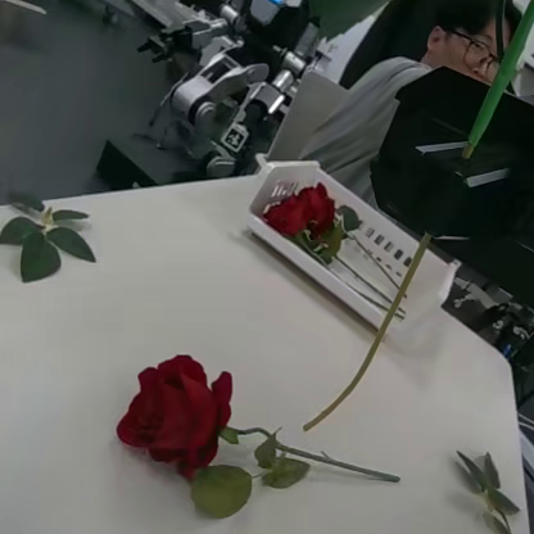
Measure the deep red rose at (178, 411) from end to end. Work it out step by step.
True span ≈ 8.0 cm
Endpoints: (158, 460), (198, 365)
Span in pixels = √((198 - 158)² + (460 - 365)²) = 103 px
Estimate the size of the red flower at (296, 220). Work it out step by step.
True span ≈ 10.9 cm
Endpoints: (278, 231), (331, 200)
Span in pixels = √((331 - 278)² + (231 - 200)²) = 61 px
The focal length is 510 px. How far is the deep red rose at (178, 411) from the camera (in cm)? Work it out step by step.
Distance = focal length · true span / span in pixels = 510 · 8.0 / 103 = 39.6 cm
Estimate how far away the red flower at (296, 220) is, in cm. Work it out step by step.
Distance = focal length · true span / span in pixels = 510 · 10.9 / 61 = 91.1 cm
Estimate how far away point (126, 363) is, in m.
0.470
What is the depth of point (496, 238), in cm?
18.9
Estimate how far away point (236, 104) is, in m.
2.282
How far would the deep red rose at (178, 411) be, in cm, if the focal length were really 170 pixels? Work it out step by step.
Distance = focal length · true span / span in pixels = 170 · 8.0 / 103 = 13.2 cm
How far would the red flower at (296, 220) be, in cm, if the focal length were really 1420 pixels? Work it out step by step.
Distance = focal length · true span / span in pixels = 1420 · 10.9 / 61 = 253.7 cm
